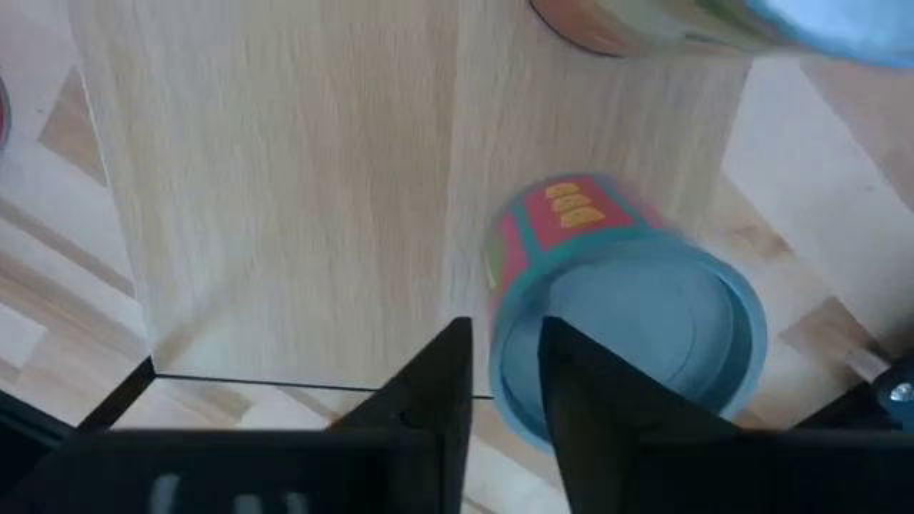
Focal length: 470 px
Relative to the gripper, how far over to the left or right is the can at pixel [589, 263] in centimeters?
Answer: Centering the tool tip on the can at pixel [589, 263] calls for a sideways translation of 1.9 cm to the right.
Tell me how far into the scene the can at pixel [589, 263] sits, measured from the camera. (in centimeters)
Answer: The distance from the camera to the can at pixel [589, 263] comes out to 10.6 cm.
